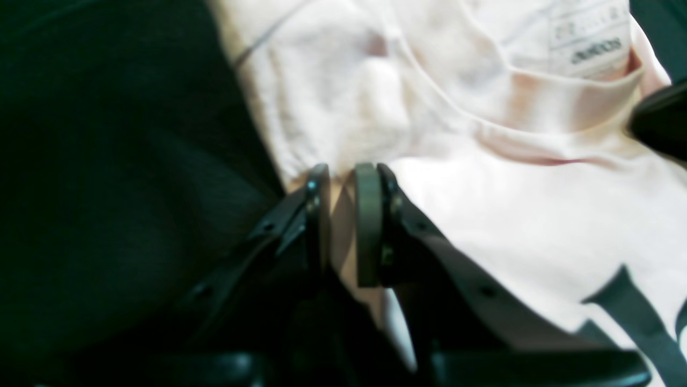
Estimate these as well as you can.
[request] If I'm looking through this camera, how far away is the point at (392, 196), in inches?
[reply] Looks like 4 inches.
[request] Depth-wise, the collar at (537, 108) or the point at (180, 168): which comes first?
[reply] The point at (180, 168), by the look of it.
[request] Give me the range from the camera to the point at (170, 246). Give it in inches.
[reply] About 4 inches from the camera.
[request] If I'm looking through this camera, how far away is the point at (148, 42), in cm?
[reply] Looks like 13 centimetres.
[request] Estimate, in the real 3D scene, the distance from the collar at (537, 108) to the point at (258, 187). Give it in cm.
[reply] It comes to 14 centimetres.
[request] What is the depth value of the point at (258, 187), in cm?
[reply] Roughly 12 centimetres.
